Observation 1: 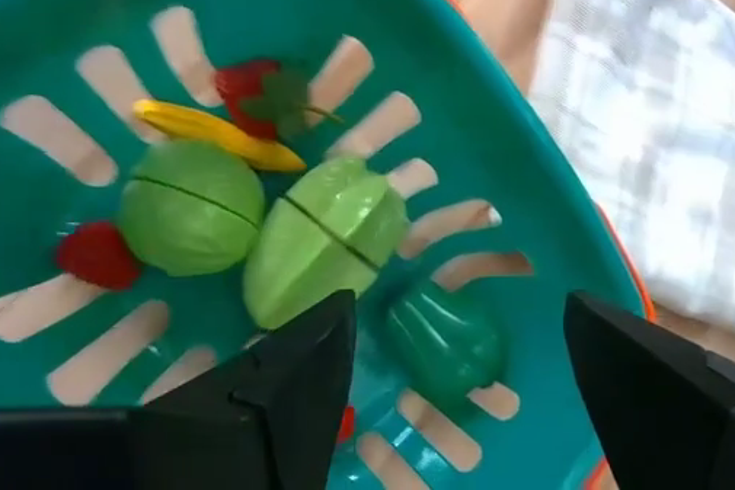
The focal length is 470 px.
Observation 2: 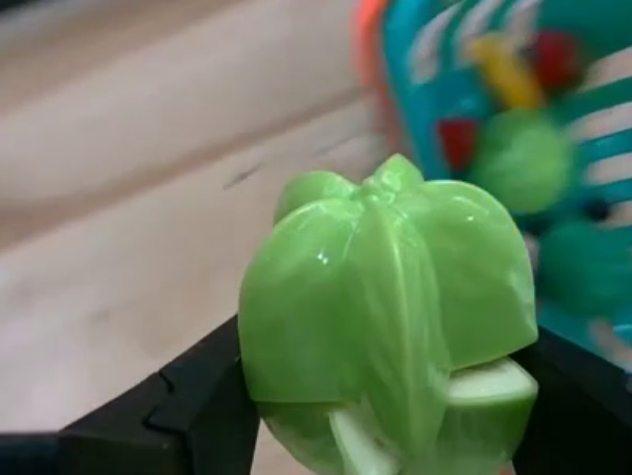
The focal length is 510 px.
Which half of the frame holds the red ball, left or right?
right
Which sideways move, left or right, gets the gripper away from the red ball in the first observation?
right
